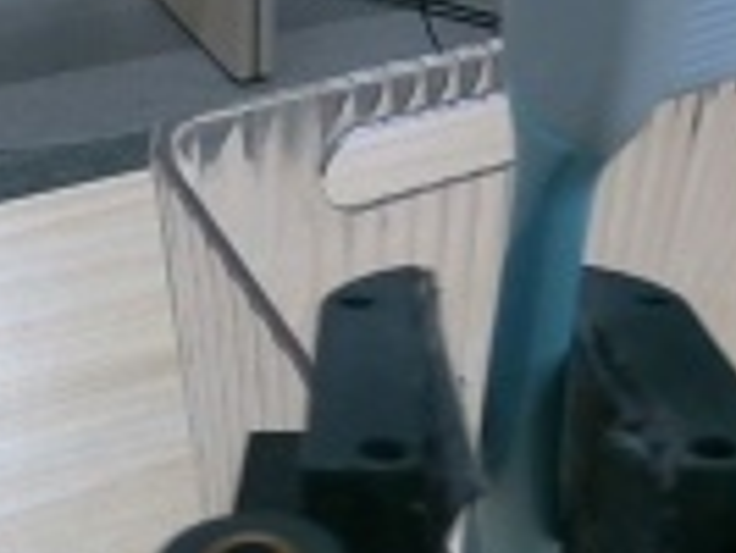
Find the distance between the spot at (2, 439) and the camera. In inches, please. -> 11.0
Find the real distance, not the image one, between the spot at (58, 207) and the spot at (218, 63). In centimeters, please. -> 170.0
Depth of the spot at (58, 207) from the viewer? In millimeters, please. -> 362
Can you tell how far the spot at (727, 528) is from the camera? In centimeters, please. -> 7.4
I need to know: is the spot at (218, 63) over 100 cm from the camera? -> yes
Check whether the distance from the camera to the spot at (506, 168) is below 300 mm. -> yes
